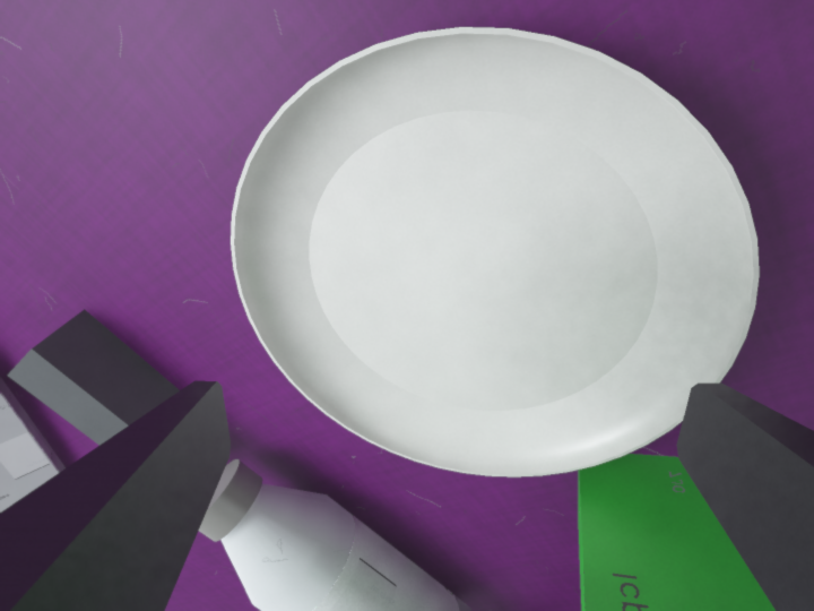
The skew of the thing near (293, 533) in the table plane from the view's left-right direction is 45°.
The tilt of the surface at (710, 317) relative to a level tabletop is 34°.
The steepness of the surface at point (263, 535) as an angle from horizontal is 58°.
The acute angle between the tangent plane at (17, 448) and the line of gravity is 41°.
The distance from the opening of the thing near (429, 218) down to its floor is 1.3 cm.
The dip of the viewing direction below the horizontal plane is 52°.
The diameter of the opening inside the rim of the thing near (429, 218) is 13.8 cm.
